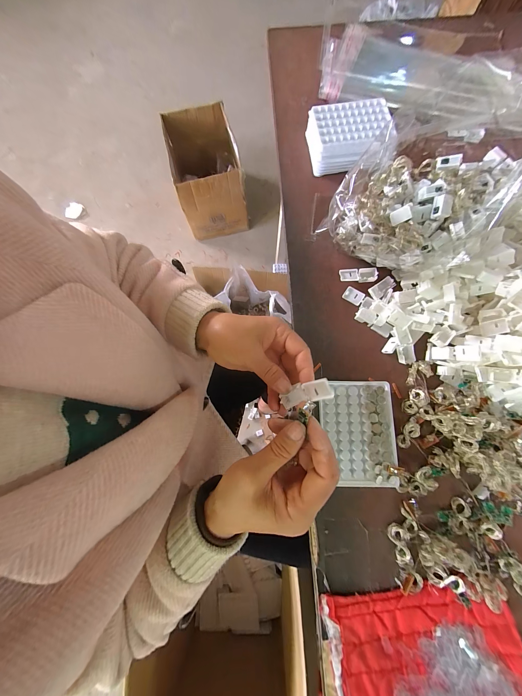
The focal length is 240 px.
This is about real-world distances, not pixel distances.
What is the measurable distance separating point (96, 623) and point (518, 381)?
1.518ft

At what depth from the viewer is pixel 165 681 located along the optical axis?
2.188 feet

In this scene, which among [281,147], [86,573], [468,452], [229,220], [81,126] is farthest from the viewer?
[81,126]

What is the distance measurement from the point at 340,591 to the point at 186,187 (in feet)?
3.92

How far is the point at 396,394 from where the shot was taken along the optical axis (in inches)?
13.46

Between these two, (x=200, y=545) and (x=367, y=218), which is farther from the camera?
(x=367, y=218)

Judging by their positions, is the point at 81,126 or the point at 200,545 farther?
the point at 81,126

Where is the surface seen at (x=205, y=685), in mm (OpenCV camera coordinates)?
(-150, 910, 656)

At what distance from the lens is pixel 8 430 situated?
15.1 centimetres

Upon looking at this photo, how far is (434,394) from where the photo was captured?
0.32 meters

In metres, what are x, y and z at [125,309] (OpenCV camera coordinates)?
(-0.131, -0.038, 0.234)

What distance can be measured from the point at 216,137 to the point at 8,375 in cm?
129.6

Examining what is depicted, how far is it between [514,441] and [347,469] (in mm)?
199

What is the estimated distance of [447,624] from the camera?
28.1cm

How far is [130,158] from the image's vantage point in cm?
131.4

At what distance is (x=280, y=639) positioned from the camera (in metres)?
0.75

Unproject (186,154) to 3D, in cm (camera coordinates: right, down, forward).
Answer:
(-34.1, -88.0, 110.7)

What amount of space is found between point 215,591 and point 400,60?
4.698 feet

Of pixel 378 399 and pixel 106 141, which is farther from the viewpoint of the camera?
pixel 106 141

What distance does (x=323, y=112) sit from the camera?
394 mm

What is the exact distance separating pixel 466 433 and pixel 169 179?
5.238 ft

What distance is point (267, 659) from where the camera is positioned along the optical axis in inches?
27.95

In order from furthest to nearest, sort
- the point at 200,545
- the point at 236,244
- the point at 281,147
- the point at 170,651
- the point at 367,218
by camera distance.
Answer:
the point at 236,244 > the point at 170,651 > the point at 281,147 > the point at 367,218 > the point at 200,545
